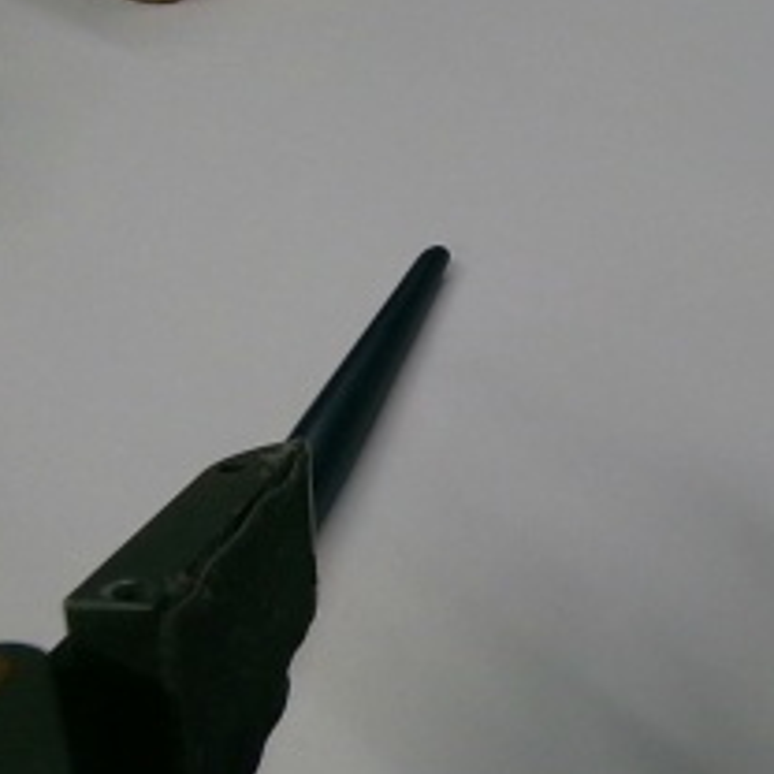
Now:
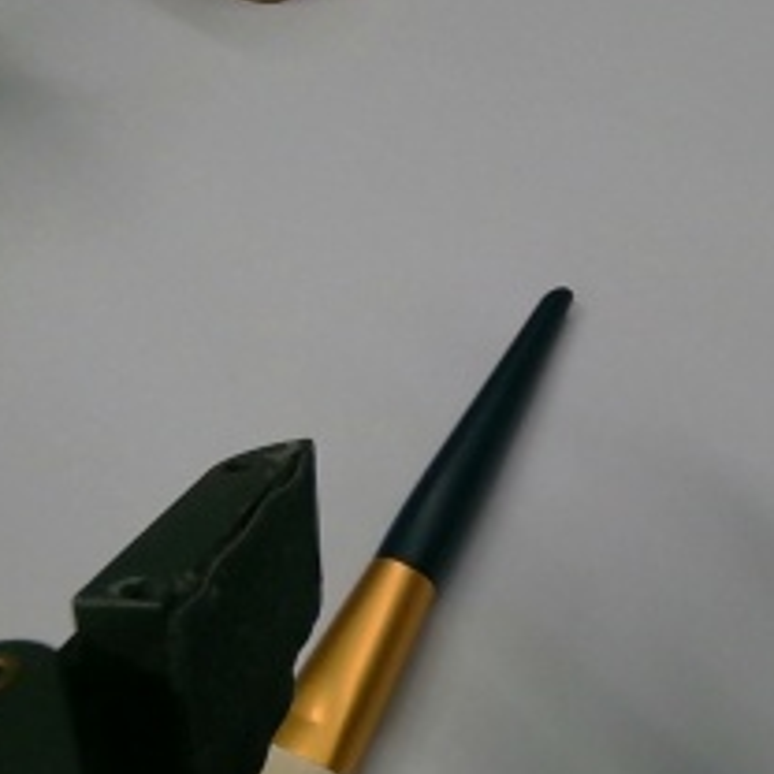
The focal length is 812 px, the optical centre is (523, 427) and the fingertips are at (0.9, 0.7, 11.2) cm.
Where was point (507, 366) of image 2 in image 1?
[377, 329]
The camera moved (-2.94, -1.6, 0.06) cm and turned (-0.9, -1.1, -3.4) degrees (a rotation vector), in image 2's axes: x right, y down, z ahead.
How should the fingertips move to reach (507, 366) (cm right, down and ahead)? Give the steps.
Match in image 1: (377, 329)
Lens distortion: small
With the camera's turn undone = (377, 329) rotated by (0.9, 1.1, 3.4) degrees = (399, 308)
Parallax in x = 399 - 507 = -108 px
Pixels from centre = 399 - 523 = -124 px
Depth = (focal length · move right - pixels from centre · move ahead) / parallax = (812 · (-2.94) - (-124) · 0.06) / (-108) = (-2387.28 - (-7.44)) / (-108) = -2379.84 / (-108) = 22.0 cm
Right of the camera = (x - centre x) · depth / focal length = (507 - 523) · 22.0 / 812 = -0.4 cm
Down from the camera = (y - centre y) · depth / focal length = (366 - 427) · 22.0 / 812 = -1.7 cm
From the fingertips = (right, down, depth) - fingertips = (-0.4, -1.7, 22.0) - (0.9, 0.7, 11.2) = (-1.3, -2.4, 10.8) cm
Between the fingers? no
